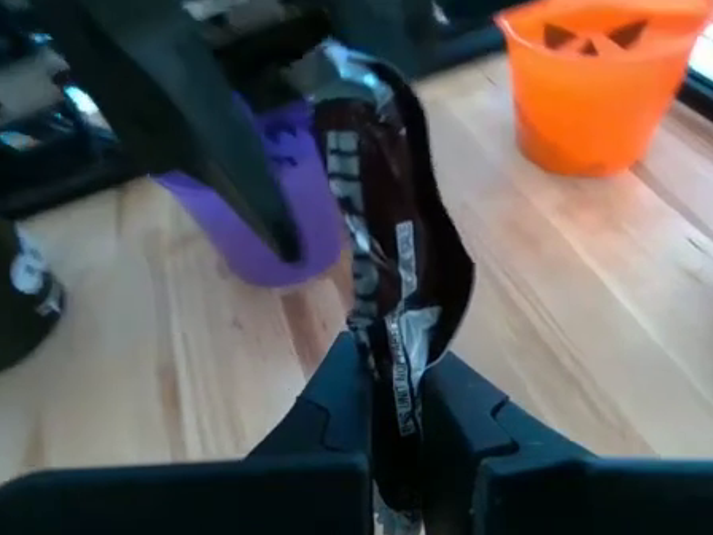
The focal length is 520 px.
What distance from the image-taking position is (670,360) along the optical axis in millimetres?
326

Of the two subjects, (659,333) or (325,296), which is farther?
(325,296)

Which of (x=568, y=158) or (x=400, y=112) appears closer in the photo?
(x=400, y=112)

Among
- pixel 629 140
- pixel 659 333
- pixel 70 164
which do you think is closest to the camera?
pixel 70 164

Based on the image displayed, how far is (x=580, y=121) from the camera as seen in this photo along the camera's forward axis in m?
0.401

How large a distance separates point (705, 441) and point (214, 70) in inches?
12.84

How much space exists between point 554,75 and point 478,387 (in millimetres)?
360

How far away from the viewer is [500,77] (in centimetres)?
55.9

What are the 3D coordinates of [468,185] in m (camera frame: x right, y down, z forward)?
(0.099, -0.073, 0.459)

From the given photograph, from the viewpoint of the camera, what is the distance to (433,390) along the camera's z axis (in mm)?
79

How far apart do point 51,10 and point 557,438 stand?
123 mm

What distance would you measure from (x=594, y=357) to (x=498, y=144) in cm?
23.2

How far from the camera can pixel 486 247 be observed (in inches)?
16.14

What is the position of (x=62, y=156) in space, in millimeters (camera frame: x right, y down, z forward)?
(-91, -34, 158)

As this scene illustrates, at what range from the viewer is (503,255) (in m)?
0.403

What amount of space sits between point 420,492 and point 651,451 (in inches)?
10.59

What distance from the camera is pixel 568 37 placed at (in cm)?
46.7

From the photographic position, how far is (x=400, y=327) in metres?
0.084

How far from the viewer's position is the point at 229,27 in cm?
13.4

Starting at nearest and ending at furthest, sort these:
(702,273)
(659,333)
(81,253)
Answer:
(659,333), (702,273), (81,253)

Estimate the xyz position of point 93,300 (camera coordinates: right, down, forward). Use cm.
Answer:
(-22.8, 2.8, 44.3)

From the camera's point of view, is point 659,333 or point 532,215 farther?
point 532,215

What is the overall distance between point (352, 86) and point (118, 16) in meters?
0.059
